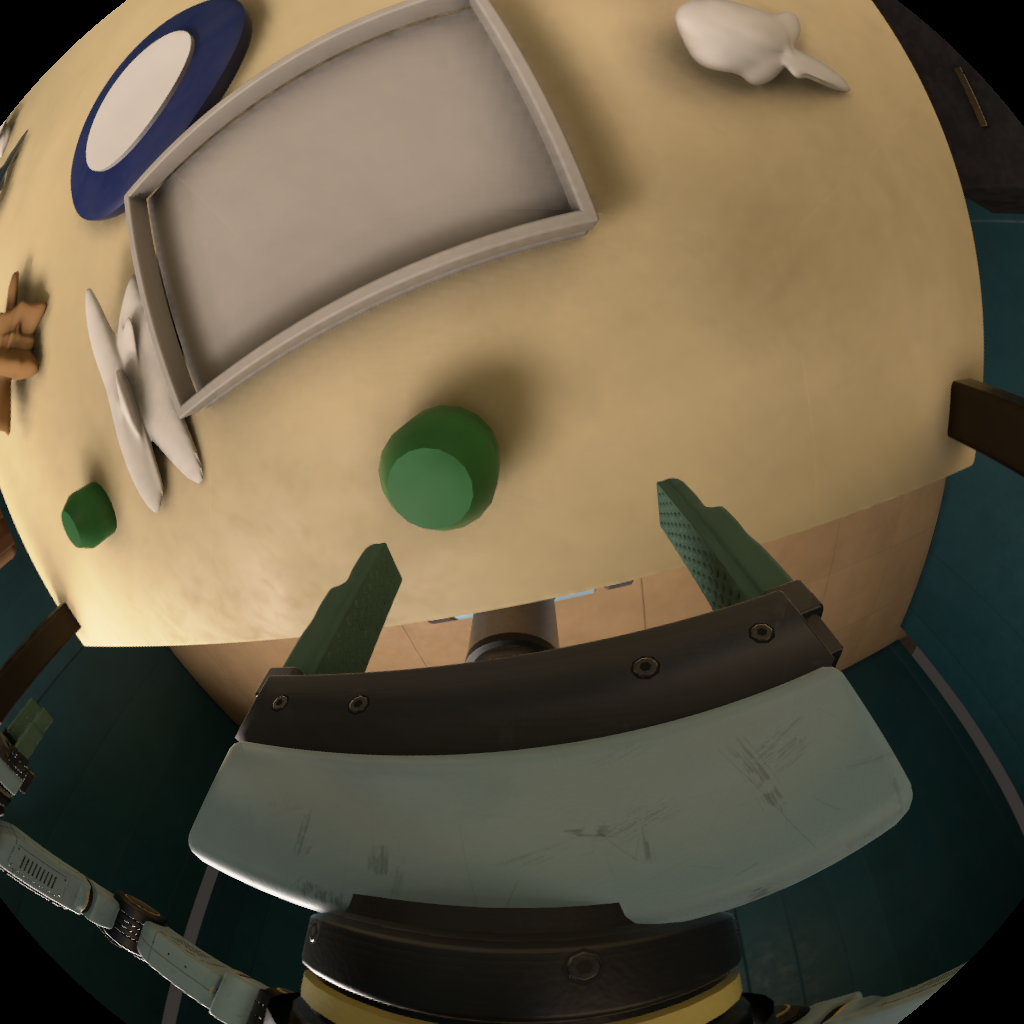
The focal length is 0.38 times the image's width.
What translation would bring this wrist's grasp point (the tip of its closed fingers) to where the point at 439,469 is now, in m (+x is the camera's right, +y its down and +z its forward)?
(-0.039, -0.029, 0.030)

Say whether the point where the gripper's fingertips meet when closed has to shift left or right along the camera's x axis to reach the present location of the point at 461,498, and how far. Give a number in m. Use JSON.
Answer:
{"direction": "left", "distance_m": 0.029}

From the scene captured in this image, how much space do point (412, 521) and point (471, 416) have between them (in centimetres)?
6.7

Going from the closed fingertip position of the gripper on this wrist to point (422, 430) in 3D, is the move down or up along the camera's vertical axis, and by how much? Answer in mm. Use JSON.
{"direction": "up", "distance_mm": 49}

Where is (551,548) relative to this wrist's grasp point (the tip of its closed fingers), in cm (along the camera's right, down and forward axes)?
(2.3, 1.6, 10.9)

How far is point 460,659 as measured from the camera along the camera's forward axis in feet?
4.815

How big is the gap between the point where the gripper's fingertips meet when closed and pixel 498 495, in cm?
9.5

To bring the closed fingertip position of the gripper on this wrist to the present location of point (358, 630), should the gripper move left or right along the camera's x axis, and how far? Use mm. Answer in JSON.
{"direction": "left", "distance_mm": 55}

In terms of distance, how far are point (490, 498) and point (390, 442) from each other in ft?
0.200

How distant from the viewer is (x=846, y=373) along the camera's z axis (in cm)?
19.4

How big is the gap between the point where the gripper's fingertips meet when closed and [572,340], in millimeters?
120

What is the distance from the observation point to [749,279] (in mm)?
176

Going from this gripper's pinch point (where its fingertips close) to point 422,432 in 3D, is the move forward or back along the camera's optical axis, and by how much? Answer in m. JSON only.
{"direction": "forward", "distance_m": 0.031}

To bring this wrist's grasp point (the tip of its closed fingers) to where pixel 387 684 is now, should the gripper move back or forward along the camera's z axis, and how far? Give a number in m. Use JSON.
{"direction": "back", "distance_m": 0.088}

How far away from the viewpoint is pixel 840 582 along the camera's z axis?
51.03 inches

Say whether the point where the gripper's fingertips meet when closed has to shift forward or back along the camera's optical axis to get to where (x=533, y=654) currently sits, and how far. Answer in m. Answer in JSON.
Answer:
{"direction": "back", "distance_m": 0.088}

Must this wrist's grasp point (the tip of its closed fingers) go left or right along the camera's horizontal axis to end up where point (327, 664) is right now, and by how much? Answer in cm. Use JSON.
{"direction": "left", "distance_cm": 5.7}

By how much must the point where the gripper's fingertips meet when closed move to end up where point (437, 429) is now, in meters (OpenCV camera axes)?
(-0.040, -0.049, 0.032)

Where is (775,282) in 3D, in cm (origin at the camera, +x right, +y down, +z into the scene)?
(16.7, -14.6, 17.4)

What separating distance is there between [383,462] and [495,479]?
60 millimetres
